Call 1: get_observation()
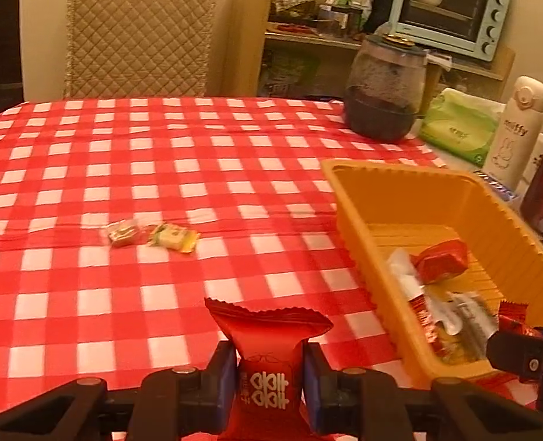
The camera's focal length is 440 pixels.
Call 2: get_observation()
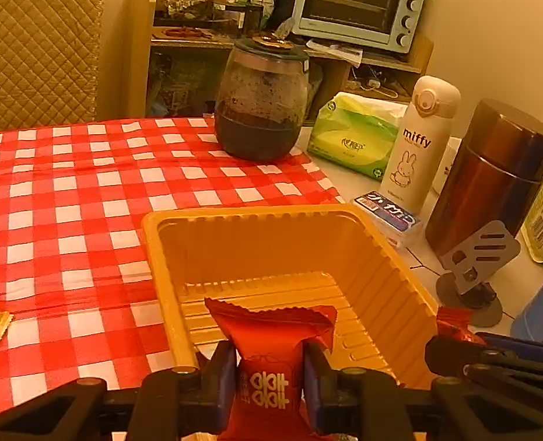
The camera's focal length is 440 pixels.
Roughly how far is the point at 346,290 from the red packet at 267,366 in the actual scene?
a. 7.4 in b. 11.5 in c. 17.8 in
b.
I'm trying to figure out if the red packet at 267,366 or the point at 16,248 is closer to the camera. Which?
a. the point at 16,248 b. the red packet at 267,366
b.
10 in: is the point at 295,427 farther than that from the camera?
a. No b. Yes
a.
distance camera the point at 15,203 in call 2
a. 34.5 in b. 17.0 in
b.
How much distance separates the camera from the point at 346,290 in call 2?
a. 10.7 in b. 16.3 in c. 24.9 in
b.
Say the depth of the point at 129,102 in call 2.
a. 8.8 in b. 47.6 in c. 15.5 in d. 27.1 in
b.
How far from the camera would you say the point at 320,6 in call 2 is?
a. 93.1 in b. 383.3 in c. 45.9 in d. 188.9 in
c.
